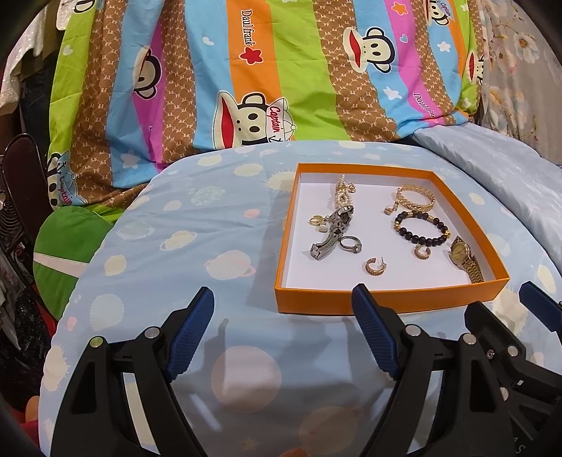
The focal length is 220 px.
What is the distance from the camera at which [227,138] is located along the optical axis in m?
0.507

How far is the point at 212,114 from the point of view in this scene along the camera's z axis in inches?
19.39

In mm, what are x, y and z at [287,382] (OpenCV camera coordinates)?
(4, 96, 111)

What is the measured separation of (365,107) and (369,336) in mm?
610

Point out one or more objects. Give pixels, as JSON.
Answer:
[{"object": "orange tray", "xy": [387, 301]}]

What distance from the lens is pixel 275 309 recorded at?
0.156 metres

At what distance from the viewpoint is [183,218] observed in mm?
260

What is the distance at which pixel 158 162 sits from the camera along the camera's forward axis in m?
0.525

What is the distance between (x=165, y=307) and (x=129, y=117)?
1.883 feet

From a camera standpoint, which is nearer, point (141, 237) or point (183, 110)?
point (141, 237)

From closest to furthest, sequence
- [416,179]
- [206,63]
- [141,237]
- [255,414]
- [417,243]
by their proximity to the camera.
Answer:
[255,414] < [417,243] < [141,237] < [416,179] < [206,63]

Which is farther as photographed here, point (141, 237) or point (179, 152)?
point (179, 152)

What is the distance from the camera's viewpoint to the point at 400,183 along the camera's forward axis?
0.277 meters

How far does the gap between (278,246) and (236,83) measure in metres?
0.485

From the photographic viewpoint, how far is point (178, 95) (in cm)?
50.0

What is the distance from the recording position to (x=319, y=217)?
0.232m

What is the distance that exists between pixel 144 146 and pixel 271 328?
0.610 m

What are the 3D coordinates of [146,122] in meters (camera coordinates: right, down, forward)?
(-0.401, -0.317, 0.498)
